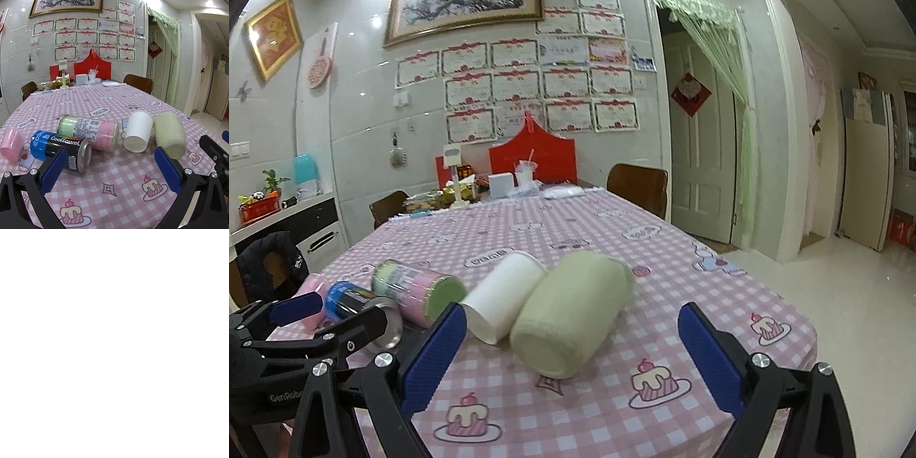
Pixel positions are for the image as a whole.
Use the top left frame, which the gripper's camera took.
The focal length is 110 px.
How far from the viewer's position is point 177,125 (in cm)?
21.8

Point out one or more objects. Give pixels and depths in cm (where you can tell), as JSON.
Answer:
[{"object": "pale green cup", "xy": [170, 136], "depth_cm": 19.6}, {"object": "pink cup", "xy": [13, 143]}, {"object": "pink checked tablecloth", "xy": [109, 176], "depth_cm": 17.9}, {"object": "white paper cup", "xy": [138, 131], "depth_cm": 22.4}]

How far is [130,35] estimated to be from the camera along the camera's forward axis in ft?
4.056

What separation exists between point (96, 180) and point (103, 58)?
1380 mm

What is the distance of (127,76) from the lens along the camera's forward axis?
1172 mm

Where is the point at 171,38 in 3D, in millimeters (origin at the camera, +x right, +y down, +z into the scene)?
(1059, -1404, 1434)

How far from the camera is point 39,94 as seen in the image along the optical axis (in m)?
0.651

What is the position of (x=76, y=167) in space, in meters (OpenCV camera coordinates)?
(-0.061, 0.085, 0.152)

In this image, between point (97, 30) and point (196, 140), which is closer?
point (196, 140)

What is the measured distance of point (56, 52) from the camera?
0.996 m

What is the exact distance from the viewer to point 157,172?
186 mm

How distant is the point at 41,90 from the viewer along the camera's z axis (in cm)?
74.3

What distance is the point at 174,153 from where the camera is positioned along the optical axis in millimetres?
191

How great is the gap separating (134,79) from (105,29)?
0.802 meters

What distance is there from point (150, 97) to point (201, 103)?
9.595 ft

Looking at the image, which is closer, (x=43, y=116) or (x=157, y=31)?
(x=43, y=116)

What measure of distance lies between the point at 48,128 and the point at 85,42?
3.975ft

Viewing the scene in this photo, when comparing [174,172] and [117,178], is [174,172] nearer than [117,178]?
Yes
